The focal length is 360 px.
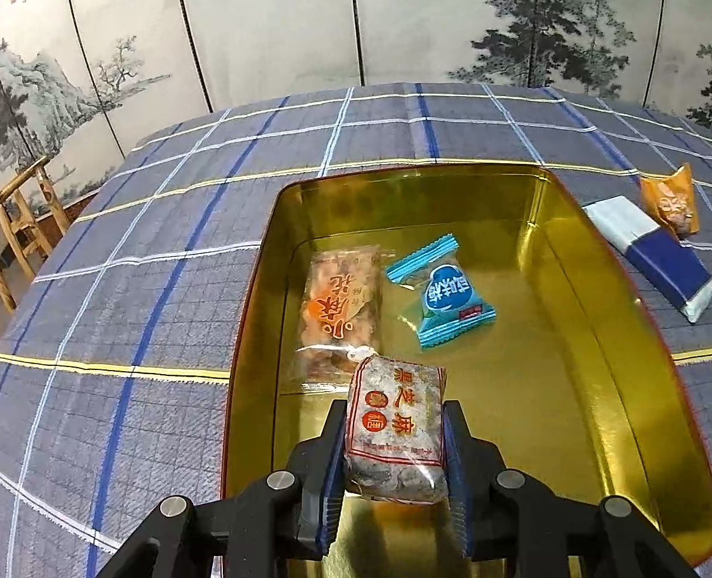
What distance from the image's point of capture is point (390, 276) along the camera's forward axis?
19.8 centimetres

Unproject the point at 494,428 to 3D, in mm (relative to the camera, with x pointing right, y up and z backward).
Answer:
(63, -64, -150)

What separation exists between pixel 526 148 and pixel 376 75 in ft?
2.591

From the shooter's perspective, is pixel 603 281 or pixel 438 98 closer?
pixel 603 281

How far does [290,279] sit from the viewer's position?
0.701 ft

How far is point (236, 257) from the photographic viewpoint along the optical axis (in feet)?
0.851

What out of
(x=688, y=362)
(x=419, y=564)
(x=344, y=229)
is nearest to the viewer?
(x=419, y=564)

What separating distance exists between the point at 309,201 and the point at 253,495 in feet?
0.612

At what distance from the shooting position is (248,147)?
40.6cm

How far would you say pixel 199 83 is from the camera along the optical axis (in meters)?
0.955

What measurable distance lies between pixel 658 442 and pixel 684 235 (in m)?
0.222

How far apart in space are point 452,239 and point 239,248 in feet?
0.519

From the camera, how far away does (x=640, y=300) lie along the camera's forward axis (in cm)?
12.5

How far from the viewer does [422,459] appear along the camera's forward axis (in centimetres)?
9.3

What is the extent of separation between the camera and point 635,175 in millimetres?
283

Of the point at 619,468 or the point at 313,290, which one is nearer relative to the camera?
the point at 619,468

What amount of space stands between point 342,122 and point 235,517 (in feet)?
1.405

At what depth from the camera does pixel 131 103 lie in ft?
3.291

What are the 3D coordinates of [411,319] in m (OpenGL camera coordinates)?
(0.031, -0.017, -0.198)

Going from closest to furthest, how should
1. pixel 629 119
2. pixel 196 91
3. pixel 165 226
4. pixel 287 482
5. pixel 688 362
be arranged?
1. pixel 287 482
2. pixel 688 362
3. pixel 165 226
4. pixel 629 119
5. pixel 196 91

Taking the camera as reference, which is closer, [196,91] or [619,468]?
[619,468]

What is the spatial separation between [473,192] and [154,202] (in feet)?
1.098

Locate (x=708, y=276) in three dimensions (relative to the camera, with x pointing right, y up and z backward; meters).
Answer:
(0.246, 0.017, -0.166)
